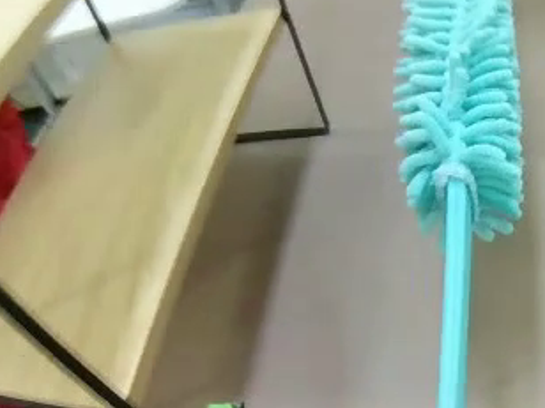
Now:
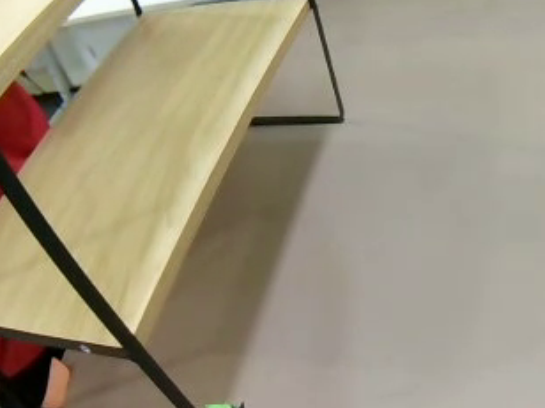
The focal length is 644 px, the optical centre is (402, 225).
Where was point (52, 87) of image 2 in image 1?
[36, 102]
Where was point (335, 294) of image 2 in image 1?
[333, 321]
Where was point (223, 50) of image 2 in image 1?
[196, 75]
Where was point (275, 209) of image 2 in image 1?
[264, 233]
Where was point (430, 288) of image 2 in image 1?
[431, 310]
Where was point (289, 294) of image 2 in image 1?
[285, 324]
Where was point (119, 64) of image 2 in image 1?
[90, 96]
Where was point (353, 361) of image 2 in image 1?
[356, 392]
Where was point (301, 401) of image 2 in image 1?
out of view
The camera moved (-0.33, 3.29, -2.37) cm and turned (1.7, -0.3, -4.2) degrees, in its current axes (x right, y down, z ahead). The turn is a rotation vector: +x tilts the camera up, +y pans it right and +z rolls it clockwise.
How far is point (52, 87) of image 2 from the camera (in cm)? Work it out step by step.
Same point in image 1: (36, 102)
Lens distortion: too large to triangulate
Estimated depth ~ 243.4 cm
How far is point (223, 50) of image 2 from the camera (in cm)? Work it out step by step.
Same point in image 1: (196, 75)
Lens distortion: too large to triangulate
Estimated depth ~ 55.1 cm
